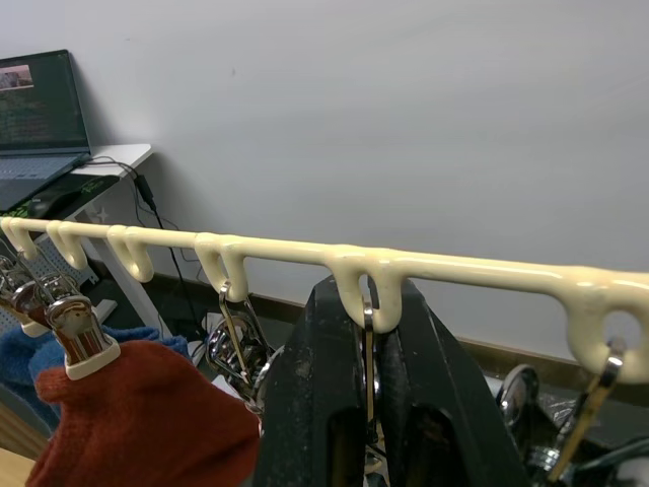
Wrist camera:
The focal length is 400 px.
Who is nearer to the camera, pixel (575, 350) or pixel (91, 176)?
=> In the depth comparison of pixel (575, 350) and pixel (91, 176), the closer one is pixel (575, 350).
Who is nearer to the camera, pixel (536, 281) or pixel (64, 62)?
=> In the depth comparison of pixel (536, 281) and pixel (64, 62), the closer one is pixel (536, 281).
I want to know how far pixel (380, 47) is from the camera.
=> The camera sees pixel (380, 47) at a depth of 27.8 in.
